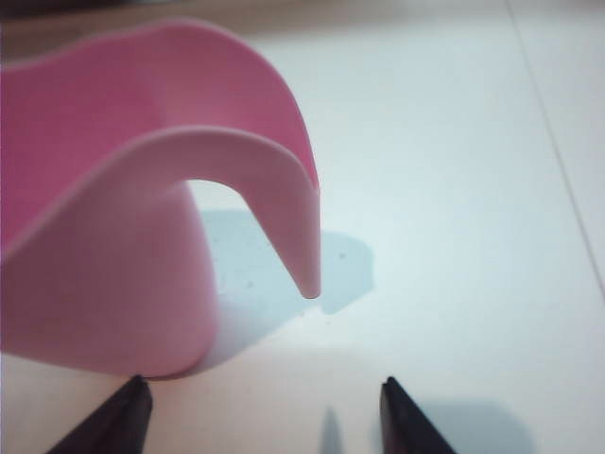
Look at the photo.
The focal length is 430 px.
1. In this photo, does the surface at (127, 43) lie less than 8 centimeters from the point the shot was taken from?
no
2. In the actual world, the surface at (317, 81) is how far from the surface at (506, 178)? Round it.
Roughly 21 centimeters.
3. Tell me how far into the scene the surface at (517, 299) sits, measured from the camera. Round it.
Looks like 30 centimeters.
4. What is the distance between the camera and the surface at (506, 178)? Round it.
35 centimeters from the camera.
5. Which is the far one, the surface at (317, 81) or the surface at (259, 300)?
The surface at (317, 81), by depth.
